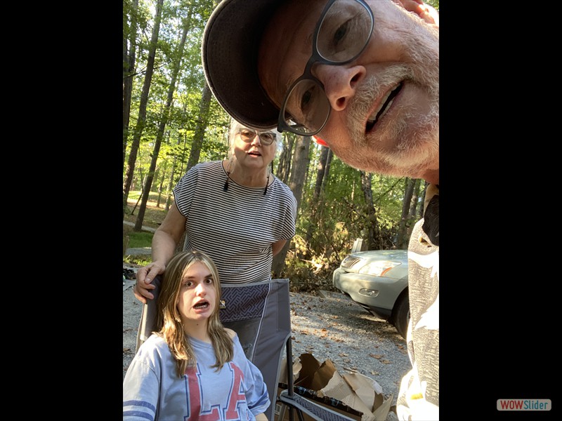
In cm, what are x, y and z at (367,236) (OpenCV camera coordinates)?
(137, 40, 607)

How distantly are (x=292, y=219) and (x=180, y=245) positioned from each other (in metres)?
2.31

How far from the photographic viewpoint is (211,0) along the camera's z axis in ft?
16.1

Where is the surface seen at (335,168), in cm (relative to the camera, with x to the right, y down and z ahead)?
(90, -71, 640)

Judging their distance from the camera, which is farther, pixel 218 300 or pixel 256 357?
pixel 256 357

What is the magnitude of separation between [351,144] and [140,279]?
39.6 inches

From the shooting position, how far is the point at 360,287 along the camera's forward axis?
3.81 m

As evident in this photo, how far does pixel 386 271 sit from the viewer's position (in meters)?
3.57

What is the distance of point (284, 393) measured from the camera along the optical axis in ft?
6.17

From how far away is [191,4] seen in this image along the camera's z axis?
4664mm

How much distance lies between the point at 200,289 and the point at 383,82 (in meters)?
0.99

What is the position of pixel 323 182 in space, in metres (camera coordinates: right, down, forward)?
(0.78, -0.51, 7.08)

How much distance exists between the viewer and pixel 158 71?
589 centimetres

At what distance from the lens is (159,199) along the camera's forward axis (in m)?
16.8

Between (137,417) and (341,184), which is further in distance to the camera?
(341,184)

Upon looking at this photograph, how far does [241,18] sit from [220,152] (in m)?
4.91

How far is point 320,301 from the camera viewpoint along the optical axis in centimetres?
547

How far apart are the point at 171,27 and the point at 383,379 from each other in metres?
5.08

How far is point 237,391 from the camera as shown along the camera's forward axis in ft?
4.41

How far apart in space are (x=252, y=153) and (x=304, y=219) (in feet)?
16.2

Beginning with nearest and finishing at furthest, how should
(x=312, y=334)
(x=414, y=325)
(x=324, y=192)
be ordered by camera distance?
(x=414, y=325)
(x=312, y=334)
(x=324, y=192)

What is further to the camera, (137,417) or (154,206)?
(154,206)

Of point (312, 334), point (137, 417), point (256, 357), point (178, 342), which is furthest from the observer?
point (312, 334)
